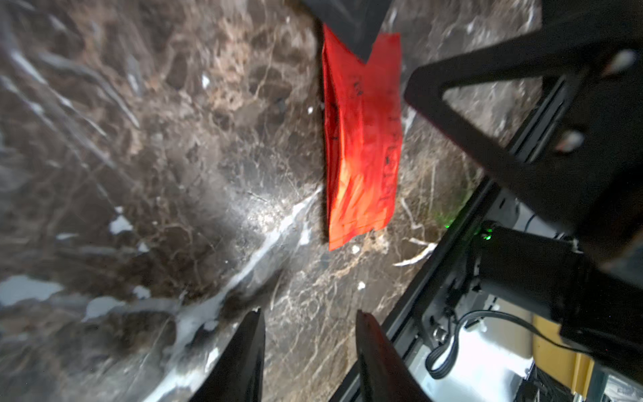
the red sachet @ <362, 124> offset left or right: right by 2.4 cm
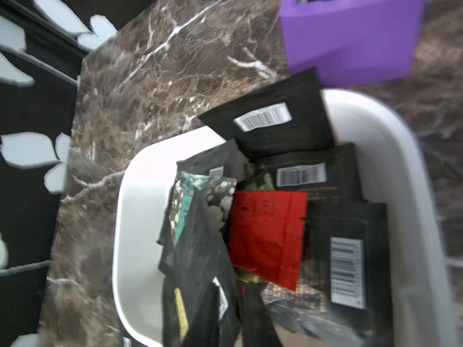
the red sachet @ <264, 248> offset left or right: right by 2.4 cm
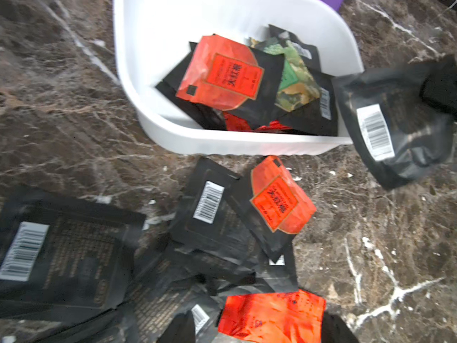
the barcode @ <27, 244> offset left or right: left by 16.1 cm
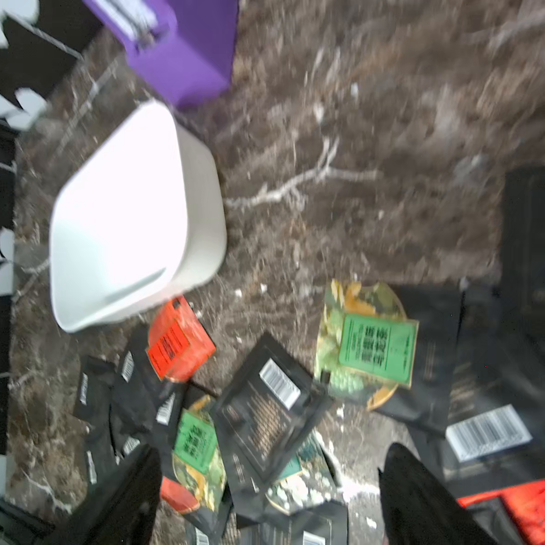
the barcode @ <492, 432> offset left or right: right by 12.2 cm
